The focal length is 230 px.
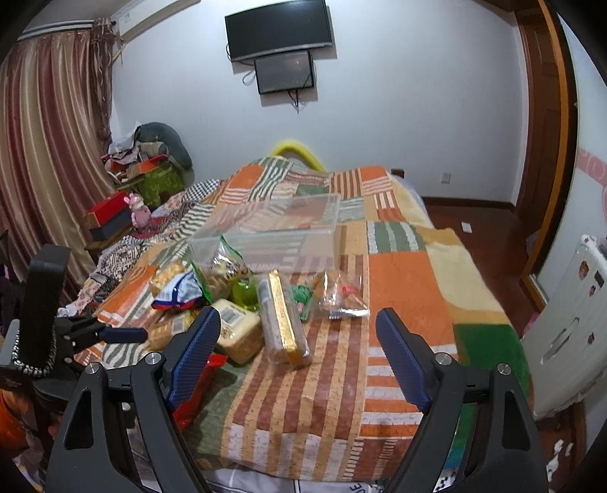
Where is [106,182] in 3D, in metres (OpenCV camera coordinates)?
(-1.581, -0.577, 1.412)

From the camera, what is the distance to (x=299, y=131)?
1578 mm

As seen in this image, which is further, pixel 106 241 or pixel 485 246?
pixel 485 246

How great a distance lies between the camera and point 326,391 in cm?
18.4

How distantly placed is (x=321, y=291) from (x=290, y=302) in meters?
0.042

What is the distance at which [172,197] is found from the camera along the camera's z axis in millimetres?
1318

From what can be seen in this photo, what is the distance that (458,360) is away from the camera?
173mm

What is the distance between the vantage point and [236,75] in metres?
1.346

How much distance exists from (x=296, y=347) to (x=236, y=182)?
2.763 ft

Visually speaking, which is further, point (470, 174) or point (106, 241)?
point (470, 174)

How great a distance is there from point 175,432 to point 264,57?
5.959 feet

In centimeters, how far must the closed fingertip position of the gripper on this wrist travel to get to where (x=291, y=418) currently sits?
11.8

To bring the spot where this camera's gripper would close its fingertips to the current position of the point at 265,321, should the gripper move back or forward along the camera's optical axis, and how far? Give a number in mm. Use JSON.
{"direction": "forward", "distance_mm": 110}

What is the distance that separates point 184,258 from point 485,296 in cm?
57.6

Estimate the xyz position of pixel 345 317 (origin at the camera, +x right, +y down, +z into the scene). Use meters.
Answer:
(0.057, 0.076, 0.262)

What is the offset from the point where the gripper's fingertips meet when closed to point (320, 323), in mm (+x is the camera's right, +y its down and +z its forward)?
(27, 48, 139)

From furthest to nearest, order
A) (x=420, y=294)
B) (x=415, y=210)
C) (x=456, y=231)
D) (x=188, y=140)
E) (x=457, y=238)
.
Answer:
(x=188, y=140) > (x=456, y=231) > (x=415, y=210) > (x=457, y=238) > (x=420, y=294)

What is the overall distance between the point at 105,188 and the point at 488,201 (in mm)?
3376

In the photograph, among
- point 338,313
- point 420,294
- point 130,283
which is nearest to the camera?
point 338,313

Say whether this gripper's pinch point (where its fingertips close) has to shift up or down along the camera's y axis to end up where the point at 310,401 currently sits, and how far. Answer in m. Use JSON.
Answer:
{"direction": "down", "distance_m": 0.097}

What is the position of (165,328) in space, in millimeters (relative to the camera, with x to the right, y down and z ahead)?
(-176, 103, 268)

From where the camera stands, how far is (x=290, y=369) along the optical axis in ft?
0.714

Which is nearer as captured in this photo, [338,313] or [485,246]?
[338,313]

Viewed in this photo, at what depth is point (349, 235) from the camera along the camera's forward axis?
43.1cm

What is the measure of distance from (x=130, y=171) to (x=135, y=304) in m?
1.559

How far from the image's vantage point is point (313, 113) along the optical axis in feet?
4.854

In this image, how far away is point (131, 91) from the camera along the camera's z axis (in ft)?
4.573
